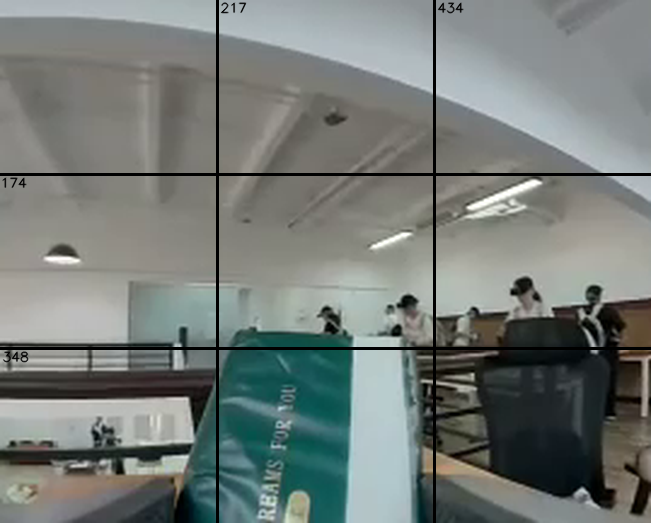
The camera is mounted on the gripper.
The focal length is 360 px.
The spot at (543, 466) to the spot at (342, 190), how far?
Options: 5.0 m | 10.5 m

5.0 m

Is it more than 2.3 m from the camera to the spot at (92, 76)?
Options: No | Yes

Yes

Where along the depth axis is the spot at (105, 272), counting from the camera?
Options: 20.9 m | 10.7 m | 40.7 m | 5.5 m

5.5 m

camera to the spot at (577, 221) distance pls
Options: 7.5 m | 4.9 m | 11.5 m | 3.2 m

4.9 m

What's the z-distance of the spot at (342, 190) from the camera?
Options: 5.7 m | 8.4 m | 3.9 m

5.7 m

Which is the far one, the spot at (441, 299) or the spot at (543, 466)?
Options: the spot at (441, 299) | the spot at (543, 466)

the spot at (441, 299)

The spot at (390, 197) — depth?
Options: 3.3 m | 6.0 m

6.0 m

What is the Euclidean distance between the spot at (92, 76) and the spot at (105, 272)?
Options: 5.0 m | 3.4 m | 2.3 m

3.4 m

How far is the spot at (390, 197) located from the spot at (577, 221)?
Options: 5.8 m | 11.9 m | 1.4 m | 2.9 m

2.9 m

